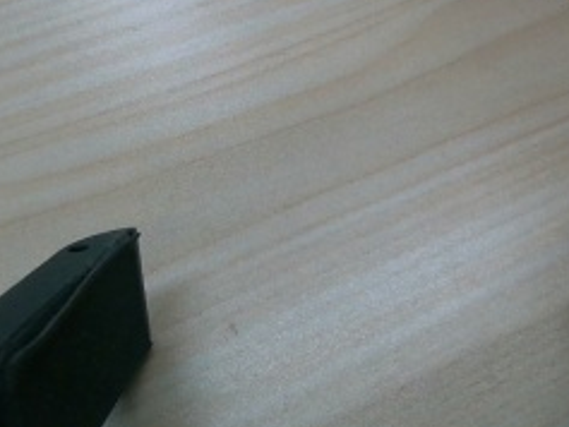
The spot at pixel (39,289) has a depth from the camera of 71 mm.
Between the spot at pixel (399,15) and the spot at pixel (279,351), the nearer to the camera turns out to be the spot at pixel (279,351).
The distance from the camera to the spot at pixel (219,368) is 100 mm.
Seen from the camera, the spot at pixel (315,373) lies at a depth of 98 mm.
The spot at pixel (555,272) has a depth from the camera of 103 mm.
The z-distance from the camera to the spot at pixel (260,421) is 95 mm.
Measured point to point, the spot at pixel (315,373) and the spot at pixel (279,351) are 8 mm apart.
